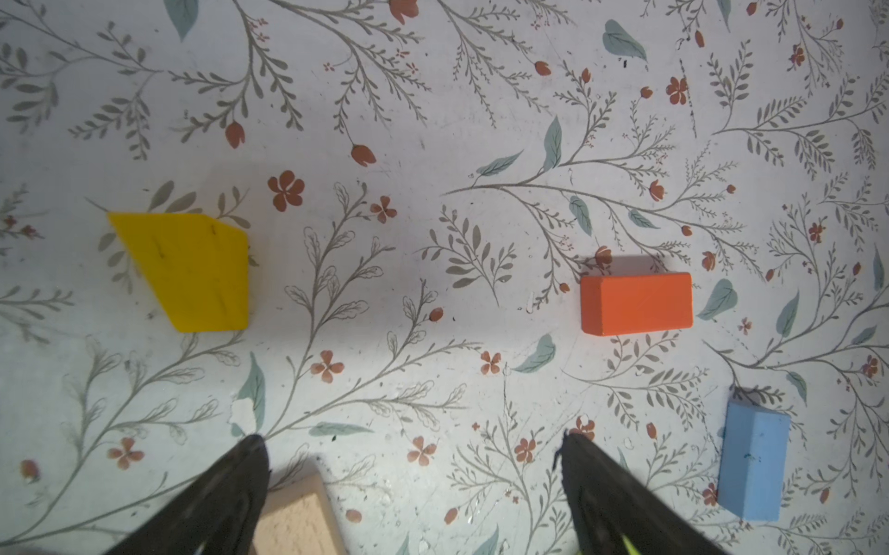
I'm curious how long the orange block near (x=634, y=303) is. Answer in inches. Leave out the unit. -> 2.5
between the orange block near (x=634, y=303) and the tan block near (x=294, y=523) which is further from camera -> orange block
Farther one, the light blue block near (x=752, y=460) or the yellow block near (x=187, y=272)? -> light blue block
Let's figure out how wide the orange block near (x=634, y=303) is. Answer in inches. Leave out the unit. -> 1.1
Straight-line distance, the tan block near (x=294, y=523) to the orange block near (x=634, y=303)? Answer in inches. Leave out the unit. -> 7.5
